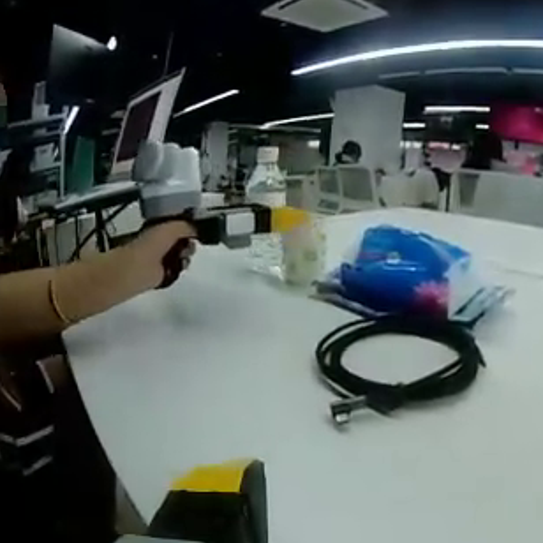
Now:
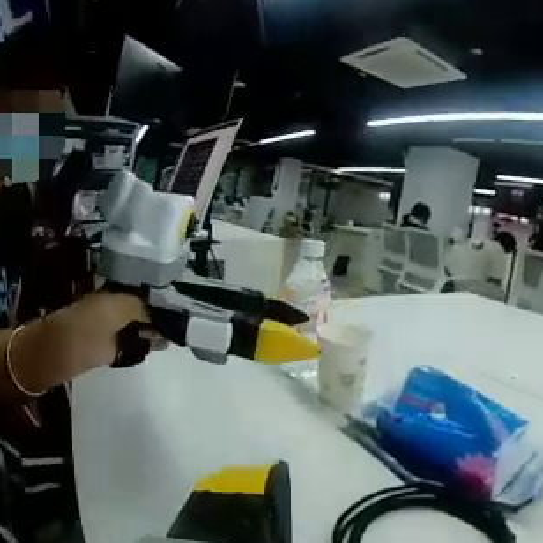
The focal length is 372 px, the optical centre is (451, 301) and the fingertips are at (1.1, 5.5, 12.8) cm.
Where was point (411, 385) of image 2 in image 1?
[367, 242]
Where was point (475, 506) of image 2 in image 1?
[435, 323]
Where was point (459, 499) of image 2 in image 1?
[421, 323]
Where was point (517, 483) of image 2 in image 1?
[469, 307]
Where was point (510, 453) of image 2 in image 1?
[459, 279]
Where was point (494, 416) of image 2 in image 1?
[440, 248]
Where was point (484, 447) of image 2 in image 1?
[435, 274]
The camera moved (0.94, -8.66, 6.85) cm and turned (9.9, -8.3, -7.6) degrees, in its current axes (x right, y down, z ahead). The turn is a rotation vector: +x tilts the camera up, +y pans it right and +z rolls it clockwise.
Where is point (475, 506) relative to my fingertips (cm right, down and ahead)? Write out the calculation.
Same point in image 1: (435, 323)
Lens distortion: too large to triangulate
Depth by eye ≈ 27.2 cm
Right of the camera ≈ 1.9 cm
Down from the camera ≈ 16.9 cm
Offset = (right, down, depth) - fingertips = (1.9, 16.9, 27.2) - (1.1, 5.5, 12.8) = (0.8, 11.4, 14.4) cm
Between the fingers? no
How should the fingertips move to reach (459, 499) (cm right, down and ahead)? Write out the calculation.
Same point in image 1: (421, 323)
Lens distortion: too large to triangulate
Depth by eye ≈ 28.0 cm
Right of the camera ≈ 0.6 cm
Down from the camera ≈ 16.6 cm
Offset = (right, down, depth) - fingertips = (0.6, 16.6, 28.0) - (1.1, 5.5, 12.8) = (-0.5, 11.1, 15.2) cm
Between the fingers? no
